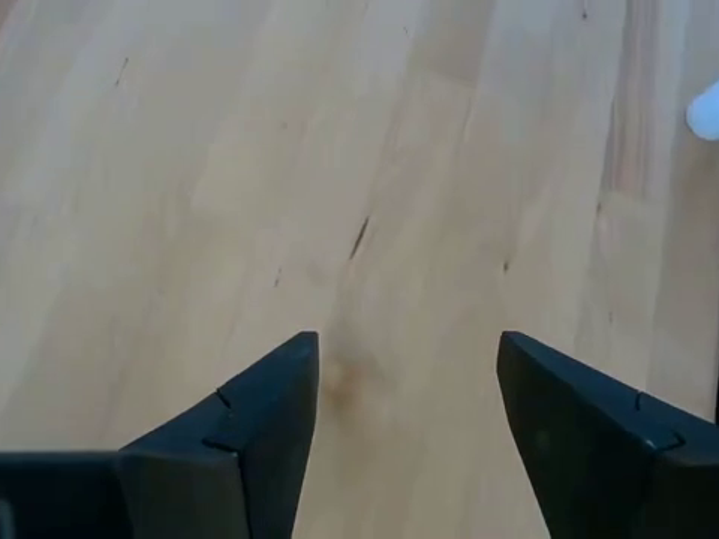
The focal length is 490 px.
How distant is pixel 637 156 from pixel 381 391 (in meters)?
0.230

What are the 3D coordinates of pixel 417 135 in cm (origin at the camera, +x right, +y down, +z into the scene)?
(3.6, -8.3, 30.1)

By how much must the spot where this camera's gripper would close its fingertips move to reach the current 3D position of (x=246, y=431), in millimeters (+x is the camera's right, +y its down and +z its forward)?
(-25, 1, -47)

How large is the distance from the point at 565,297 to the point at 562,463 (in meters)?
0.230

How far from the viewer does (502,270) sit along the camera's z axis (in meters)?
0.287

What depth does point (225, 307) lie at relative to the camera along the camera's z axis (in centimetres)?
26.2

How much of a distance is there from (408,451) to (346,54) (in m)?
0.242

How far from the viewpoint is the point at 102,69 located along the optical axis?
28.7 centimetres

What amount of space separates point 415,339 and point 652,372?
14.5cm

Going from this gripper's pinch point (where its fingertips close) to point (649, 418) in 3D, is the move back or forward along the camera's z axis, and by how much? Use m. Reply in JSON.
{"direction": "back", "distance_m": 0.043}

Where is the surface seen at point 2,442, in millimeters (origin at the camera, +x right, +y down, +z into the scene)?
(-174, 84, 234)

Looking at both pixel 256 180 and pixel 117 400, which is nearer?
pixel 117 400

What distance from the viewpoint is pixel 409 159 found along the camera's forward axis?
296 millimetres

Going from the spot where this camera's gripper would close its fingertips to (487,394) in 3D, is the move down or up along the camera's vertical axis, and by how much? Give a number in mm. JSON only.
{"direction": "down", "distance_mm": 49}

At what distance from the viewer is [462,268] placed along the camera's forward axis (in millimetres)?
283

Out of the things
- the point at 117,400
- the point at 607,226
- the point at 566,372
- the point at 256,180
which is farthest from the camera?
the point at 607,226

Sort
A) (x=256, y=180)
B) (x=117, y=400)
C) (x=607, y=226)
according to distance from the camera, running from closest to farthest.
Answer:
(x=117, y=400)
(x=256, y=180)
(x=607, y=226)

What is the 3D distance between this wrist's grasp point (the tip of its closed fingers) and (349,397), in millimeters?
157

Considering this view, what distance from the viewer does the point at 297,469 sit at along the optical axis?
0.085 metres

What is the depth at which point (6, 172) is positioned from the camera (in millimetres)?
265

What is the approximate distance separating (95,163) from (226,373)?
0.460 feet

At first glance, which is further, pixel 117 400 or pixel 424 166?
pixel 424 166

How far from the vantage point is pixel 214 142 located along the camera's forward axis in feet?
0.931

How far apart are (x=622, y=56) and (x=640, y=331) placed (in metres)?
0.194

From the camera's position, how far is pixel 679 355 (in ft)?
0.946

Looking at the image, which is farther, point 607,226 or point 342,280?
point 607,226

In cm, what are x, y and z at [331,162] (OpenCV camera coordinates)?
(-1.6, -6.4, 29.0)
